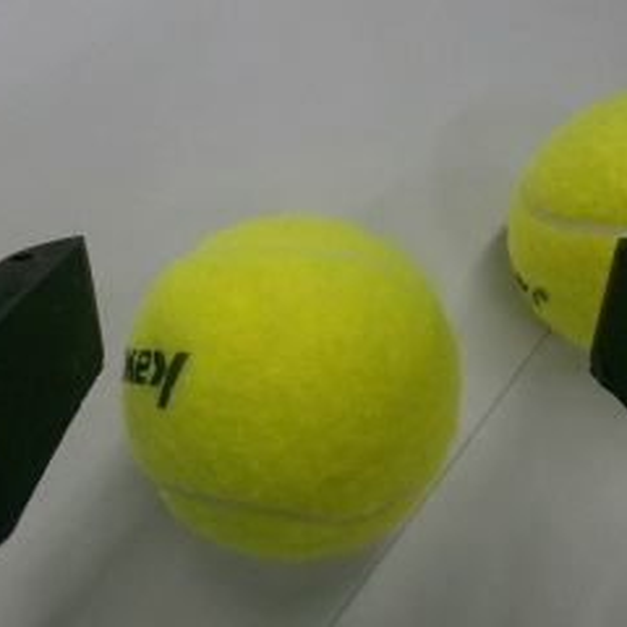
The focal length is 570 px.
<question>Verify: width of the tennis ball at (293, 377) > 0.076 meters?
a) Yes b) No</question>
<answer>b</answer>
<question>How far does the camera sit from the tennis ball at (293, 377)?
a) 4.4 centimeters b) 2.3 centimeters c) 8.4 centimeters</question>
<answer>c</answer>
